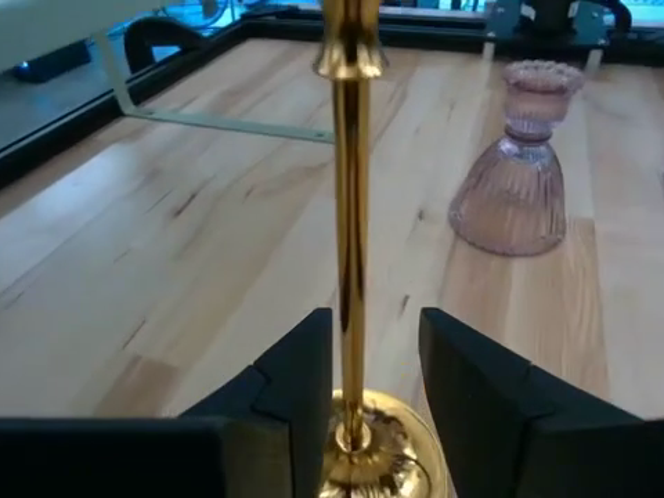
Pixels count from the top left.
Q1. The surface at x=96, y=168 closer than 50 centimetres to the lens?
A1. yes

Q2. Which of the surface at x=645, y=56 and the surface at x=187, y=263 is at the front, depth-wise?
A2. the surface at x=187, y=263

Q3. Tell me the distance from the camera to the surface at x=533, y=249.
A3. 25.6 centimetres

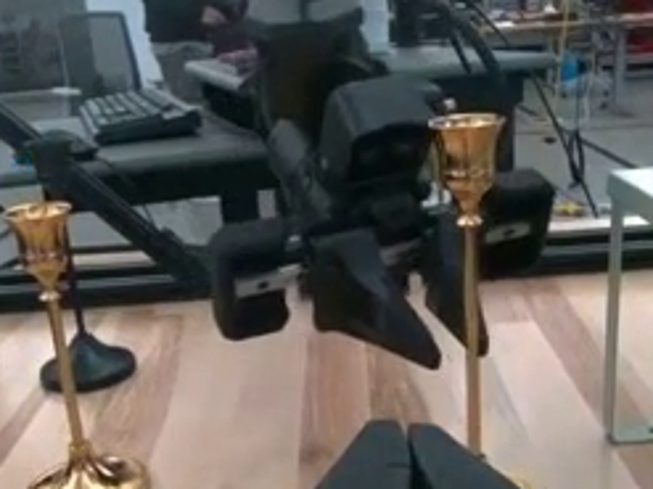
Q4. The surface at x=363, y=241 closer than 20 centimetres to the lens?
A4. no

Q5. Which of the surface at x=165, y=440 and the surface at x=426, y=487 is at the front, depth-wise?
A5. the surface at x=426, y=487

Q6. Tell me the distance from the camera to the surface at x=99, y=270.
A6. 80.0 centimetres

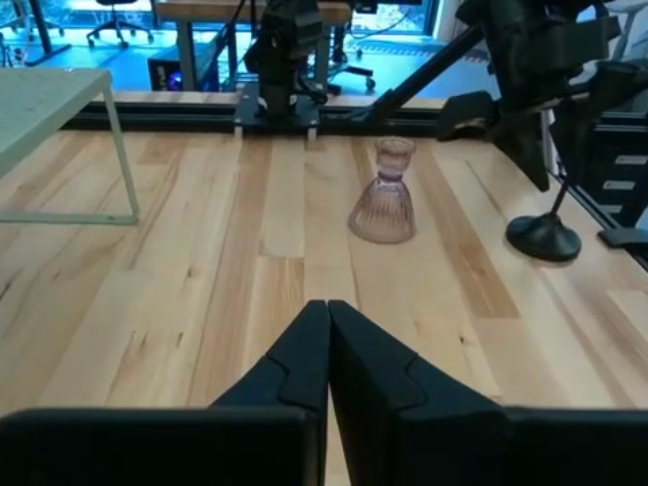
Q7. The surface at x=401, y=450 closer than 3 centimetres to the lens?
A7. no

Q8. Which of the surface at x=34, y=145 and the surface at x=521, y=150 is at the front, depth-wise?
A8. the surface at x=34, y=145

Q9. Tell me the distance from the camera to the surface at x=551, y=110.
A9. 42.3 centimetres

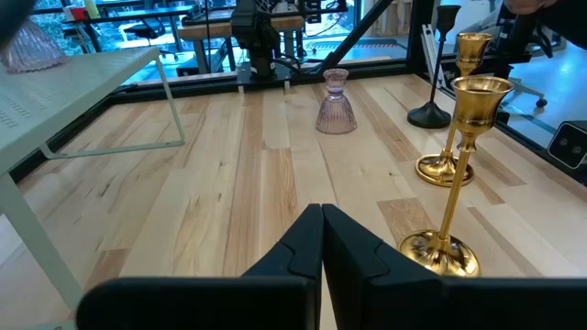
Q10. The surface at x=168, y=130 closer than 120 centimetres to the lens?
A10. yes

Q11. Which of the surface at x=249, y=170 and the surface at x=541, y=256 is at the front, depth-wise?
A11. the surface at x=541, y=256

Q12. Tell me the distance from the camera to the surface at x=505, y=152.
A12. 40.7 centimetres

